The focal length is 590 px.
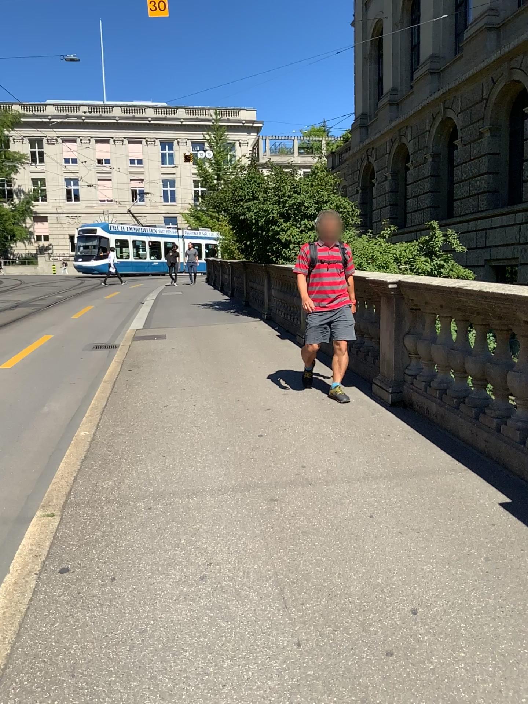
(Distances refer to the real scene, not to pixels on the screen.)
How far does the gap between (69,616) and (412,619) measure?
130 cm

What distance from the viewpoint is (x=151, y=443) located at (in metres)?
4.09

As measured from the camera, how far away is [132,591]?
2.38 m

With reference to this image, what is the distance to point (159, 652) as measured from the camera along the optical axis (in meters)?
2.03

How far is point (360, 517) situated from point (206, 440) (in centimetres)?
153

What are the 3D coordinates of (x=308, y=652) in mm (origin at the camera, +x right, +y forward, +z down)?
(147, 2004, 1032)

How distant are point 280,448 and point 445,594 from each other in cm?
184

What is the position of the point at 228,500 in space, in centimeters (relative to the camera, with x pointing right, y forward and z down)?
(-20, 322, 83)

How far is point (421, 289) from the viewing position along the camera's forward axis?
4.28 meters

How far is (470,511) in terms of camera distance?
9.68 feet

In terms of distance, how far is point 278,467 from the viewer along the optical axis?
3.68m

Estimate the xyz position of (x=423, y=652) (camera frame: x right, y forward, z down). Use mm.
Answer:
(535, 1979, 1019)

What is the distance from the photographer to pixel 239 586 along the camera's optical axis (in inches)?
94.6

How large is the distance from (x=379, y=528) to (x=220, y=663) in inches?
44.2

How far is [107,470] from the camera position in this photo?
11.9 feet

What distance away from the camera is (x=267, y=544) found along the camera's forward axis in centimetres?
273

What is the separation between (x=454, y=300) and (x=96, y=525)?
2666 millimetres
